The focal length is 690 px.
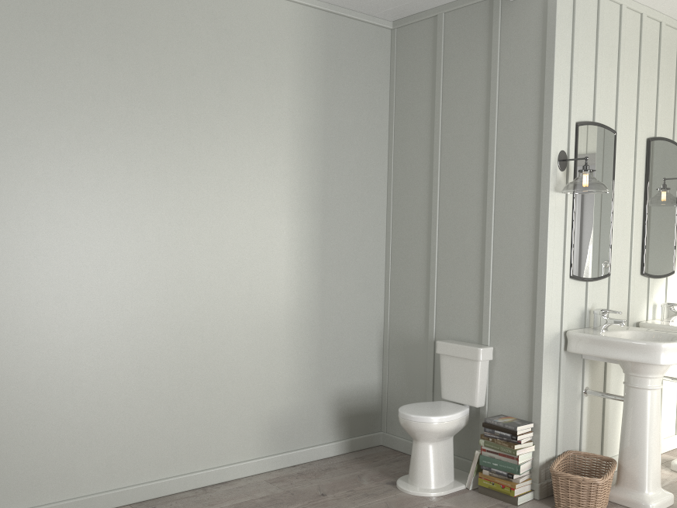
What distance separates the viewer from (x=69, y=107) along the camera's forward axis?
10.3 ft

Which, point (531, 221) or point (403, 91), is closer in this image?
point (531, 221)

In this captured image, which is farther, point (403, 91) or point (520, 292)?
point (403, 91)

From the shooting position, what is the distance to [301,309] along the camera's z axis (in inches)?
162

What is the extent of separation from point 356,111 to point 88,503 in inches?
108

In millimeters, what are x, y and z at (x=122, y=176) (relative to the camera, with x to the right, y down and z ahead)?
(-1064, -384, 3333)

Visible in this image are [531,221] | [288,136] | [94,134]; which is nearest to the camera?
[94,134]

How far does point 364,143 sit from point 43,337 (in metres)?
2.29

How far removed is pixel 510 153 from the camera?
386cm

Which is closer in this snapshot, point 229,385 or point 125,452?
point 125,452

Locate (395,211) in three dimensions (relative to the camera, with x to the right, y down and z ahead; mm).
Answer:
(370, -276, 4503)

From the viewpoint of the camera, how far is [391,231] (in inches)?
178

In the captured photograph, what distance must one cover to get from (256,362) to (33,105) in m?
1.80

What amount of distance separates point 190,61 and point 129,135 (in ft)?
1.76

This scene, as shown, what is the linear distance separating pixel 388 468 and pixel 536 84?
2.34m

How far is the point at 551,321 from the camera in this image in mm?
3741

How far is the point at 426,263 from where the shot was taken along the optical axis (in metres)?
4.30

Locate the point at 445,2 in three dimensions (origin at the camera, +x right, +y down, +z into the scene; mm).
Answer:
(630, -1484, 4164)

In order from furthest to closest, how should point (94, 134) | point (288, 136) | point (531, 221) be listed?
point (288, 136), point (531, 221), point (94, 134)

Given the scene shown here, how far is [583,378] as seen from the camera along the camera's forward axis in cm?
396

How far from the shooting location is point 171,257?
11.6ft

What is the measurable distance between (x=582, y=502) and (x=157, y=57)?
3.09 m

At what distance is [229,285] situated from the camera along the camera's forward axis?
376 cm
